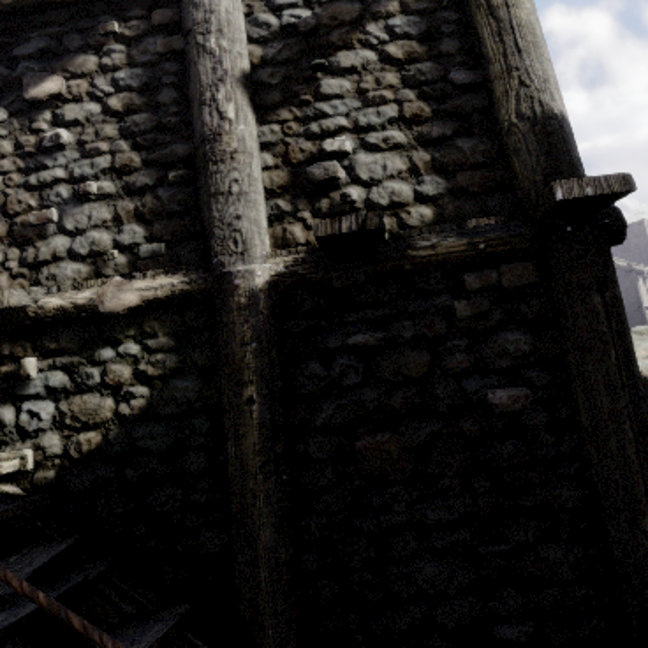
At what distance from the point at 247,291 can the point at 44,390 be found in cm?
178

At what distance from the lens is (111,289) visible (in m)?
4.45

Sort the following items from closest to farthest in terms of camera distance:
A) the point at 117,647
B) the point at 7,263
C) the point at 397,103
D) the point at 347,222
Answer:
the point at 117,647 → the point at 347,222 → the point at 397,103 → the point at 7,263

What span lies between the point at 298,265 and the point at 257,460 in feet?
4.62

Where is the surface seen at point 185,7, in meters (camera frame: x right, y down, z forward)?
(-1.18, -2.72, 4.63)

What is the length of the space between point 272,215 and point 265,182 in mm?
290

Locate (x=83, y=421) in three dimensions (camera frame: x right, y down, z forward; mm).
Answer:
(-1798, 701, 4493)

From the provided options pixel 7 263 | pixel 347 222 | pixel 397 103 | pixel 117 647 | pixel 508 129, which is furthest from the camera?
pixel 7 263

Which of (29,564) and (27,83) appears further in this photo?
(27,83)

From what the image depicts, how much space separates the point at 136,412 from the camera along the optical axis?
4.42m

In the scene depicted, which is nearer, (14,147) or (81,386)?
(81,386)

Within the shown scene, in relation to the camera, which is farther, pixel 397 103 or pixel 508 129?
pixel 397 103

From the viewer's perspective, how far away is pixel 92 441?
4.47 meters

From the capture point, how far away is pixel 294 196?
4.36m

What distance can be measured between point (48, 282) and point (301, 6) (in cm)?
310

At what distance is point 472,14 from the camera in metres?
4.23

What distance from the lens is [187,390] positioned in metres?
4.35

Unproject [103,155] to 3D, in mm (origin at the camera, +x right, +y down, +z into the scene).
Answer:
(-1845, -1433, 4721)

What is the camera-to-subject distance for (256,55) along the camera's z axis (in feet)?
15.0

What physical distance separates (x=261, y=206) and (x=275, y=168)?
35cm

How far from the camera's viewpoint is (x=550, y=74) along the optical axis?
13.2 feet

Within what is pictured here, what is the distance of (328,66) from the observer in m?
4.44

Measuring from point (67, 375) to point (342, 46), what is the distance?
11.2ft
